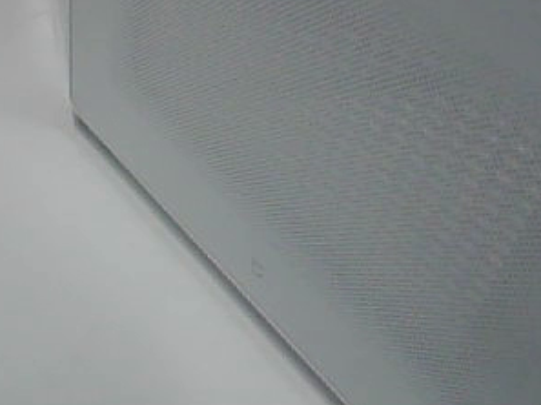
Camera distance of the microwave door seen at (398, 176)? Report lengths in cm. About 31.7 centimeters.
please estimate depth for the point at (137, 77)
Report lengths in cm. The point at (137, 77) sits about 43.4 centimeters away.
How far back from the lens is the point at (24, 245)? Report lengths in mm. Somewhere near 445 millimeters.
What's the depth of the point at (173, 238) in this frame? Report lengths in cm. I'd say 46.3 centimeters.
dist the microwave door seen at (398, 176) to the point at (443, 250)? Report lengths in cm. Best guess: 3.0 centimeters.
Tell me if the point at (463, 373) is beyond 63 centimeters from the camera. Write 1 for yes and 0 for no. 0
